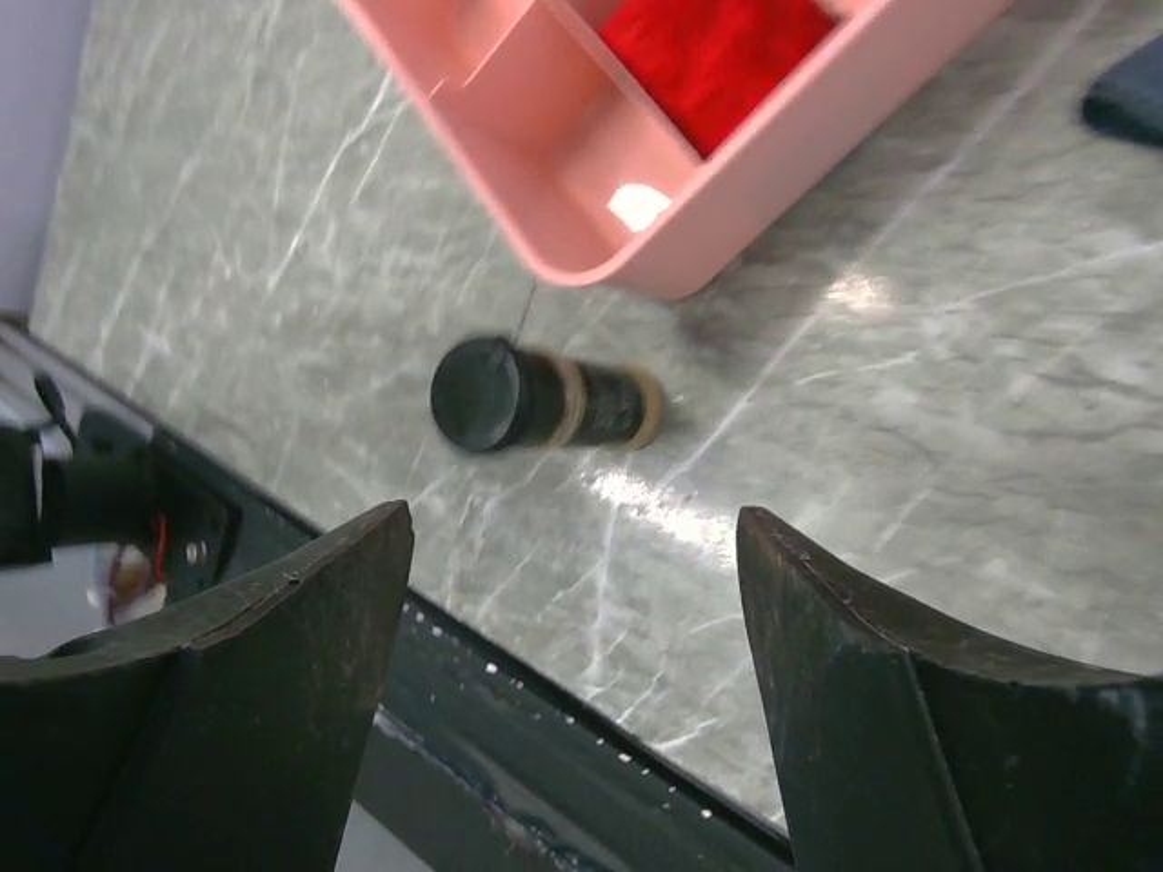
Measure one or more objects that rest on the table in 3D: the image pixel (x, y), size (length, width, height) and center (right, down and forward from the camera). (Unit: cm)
- black cylindrical bottle: [489, 395], [3.8, 3.6, 10.7], [-0.5, -1.2, 27.5] cm

